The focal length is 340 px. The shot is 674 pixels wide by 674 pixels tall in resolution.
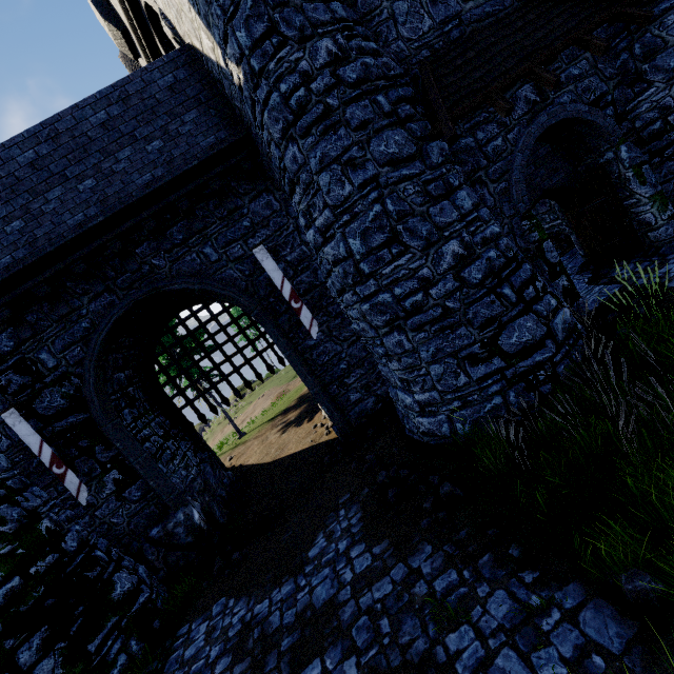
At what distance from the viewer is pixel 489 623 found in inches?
148

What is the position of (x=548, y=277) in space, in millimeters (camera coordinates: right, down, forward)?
(4756, -1340, 7590)

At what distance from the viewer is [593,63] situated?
770 centimetres

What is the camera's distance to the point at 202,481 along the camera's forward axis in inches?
436

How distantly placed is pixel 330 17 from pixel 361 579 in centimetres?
951

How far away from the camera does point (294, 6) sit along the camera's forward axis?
5.81 meters

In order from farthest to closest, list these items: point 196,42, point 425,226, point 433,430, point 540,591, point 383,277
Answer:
point 196,42, point 433,430, point 383,277, point 425,226, point 540,591

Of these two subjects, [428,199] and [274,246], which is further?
[274,246]

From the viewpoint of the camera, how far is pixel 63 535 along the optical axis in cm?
697

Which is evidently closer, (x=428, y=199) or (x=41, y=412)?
(x=428, y=199)

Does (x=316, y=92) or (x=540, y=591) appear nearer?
(x=540, y=591)

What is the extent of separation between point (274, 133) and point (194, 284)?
174 inches

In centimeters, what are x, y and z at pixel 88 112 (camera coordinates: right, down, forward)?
(-599, -543, 814)

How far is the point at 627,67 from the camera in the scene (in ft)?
25.5

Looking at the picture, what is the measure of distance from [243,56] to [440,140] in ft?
13.4

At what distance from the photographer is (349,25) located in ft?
20.1

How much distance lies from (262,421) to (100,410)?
38.4ft

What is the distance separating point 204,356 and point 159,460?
369 cm

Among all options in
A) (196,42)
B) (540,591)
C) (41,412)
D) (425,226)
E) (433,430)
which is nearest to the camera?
(540,591)

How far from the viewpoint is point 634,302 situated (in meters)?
7.18

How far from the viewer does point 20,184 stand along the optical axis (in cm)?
793

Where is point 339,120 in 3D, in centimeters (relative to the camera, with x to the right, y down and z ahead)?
(5, -381, 593)

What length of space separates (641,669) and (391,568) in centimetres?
299
